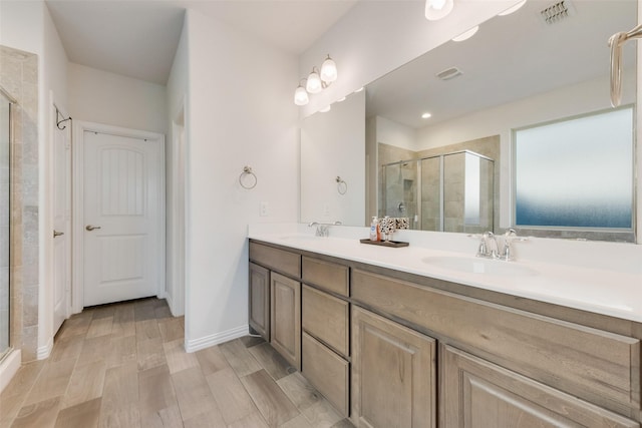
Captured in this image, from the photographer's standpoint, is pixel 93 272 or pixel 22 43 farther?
pixel 93 272

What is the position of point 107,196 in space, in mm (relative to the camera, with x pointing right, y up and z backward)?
(-2339, 187, -2904)

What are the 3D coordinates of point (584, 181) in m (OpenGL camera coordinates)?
(1.01, 0.12, -1.02)

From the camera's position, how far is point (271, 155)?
2.37m

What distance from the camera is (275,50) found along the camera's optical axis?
7.91 ft

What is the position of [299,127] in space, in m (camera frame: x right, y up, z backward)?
(-0.21, 0.83, -2.55)

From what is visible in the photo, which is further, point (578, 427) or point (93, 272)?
point (93, 272)

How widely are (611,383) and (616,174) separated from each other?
77cm

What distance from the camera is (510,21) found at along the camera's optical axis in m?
1.20

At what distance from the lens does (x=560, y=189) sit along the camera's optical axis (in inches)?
41.9

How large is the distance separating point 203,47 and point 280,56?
2.29 feet

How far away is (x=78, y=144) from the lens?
2.69 metres

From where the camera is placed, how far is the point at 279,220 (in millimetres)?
2420

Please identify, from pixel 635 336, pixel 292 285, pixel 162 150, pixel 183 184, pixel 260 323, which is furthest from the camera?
pixel 162 150

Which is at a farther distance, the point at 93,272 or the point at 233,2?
the point at 93,272

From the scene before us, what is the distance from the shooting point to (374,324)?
111cm

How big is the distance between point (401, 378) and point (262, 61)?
251cm

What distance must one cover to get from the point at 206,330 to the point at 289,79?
2.29m

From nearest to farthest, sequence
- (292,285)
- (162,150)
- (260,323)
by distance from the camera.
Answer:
1. (292,285)
2. (260,323)
3. (162,150)

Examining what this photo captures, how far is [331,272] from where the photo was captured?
134 cm

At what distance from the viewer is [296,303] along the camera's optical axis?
62.5 inches

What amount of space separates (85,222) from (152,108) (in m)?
1.45

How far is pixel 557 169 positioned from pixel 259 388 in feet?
6.08
